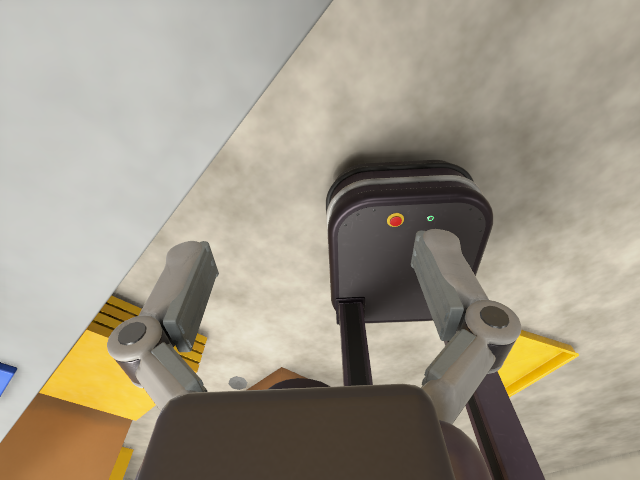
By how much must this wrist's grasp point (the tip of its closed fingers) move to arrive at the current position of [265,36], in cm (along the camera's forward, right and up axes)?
(4.4, -2.4, 10.3)

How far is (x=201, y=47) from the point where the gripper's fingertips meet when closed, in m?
0.123

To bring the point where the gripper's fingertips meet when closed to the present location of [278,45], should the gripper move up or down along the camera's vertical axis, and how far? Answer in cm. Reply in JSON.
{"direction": "up", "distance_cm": 10.0}

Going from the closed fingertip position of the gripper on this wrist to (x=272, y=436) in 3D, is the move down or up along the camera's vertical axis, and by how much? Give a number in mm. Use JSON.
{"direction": "down", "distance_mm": 16}

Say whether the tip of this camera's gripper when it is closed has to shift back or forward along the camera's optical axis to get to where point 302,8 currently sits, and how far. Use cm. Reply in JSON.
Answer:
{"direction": "forward", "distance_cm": 3.7}

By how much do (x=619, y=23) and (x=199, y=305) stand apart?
127.7 cm

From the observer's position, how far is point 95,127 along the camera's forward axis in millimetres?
192

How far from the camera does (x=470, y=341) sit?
0.081m

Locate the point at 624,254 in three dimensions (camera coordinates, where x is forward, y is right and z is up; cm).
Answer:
(140.5, 126.8, -6.0)

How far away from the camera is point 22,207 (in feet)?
0.741

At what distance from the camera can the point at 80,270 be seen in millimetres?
263

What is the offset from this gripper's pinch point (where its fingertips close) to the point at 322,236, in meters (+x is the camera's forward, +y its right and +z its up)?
(1.214, 0.012, 0.018)

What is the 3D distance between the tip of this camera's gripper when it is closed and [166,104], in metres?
0.129

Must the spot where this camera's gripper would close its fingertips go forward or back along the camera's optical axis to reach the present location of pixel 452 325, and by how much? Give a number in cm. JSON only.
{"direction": "back", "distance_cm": 2.7}

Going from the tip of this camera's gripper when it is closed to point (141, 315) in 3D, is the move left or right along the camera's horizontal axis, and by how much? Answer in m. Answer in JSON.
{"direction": "left", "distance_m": 0.046}

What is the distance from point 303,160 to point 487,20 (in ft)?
2.067

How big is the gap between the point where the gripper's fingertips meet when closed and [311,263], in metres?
1.311

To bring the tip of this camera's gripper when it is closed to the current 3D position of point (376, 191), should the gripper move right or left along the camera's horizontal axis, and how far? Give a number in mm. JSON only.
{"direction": "right", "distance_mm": 158}

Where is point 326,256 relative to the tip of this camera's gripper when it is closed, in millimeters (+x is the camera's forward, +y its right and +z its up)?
(1282, 29, -65)

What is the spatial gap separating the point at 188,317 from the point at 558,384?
8.720 feet
